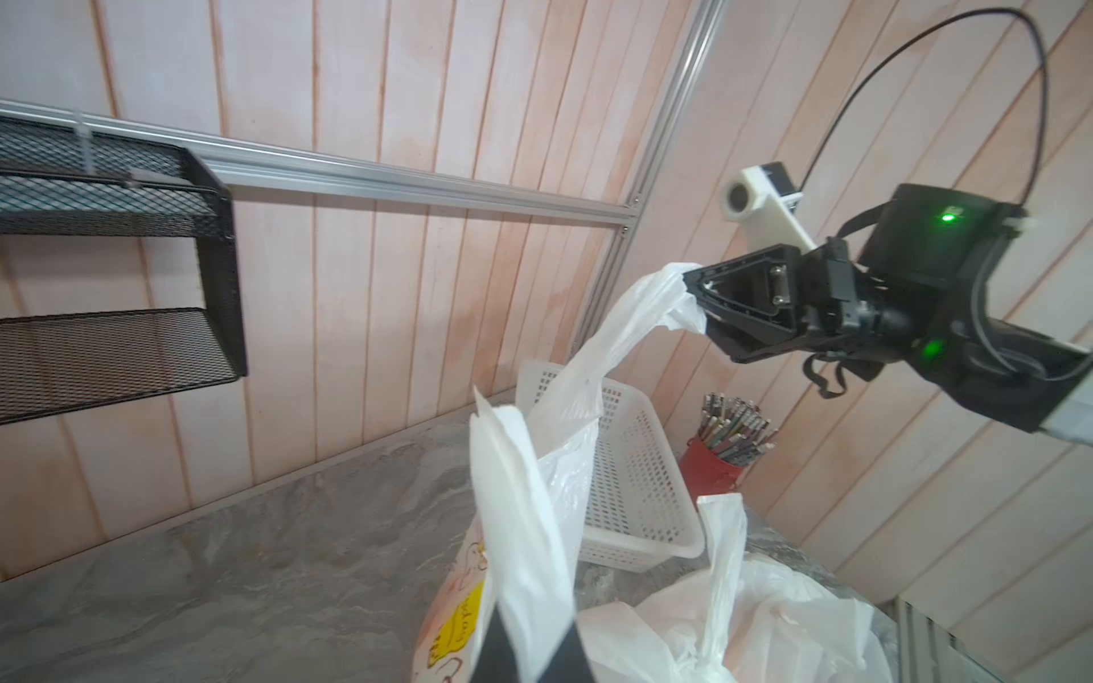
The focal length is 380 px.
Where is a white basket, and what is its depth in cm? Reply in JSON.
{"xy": [654, 506], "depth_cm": 58.3}
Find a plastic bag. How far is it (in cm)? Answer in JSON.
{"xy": [746, 620], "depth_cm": 41.1}
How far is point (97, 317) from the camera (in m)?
0.286
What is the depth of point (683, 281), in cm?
26.1
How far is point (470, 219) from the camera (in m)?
0.567
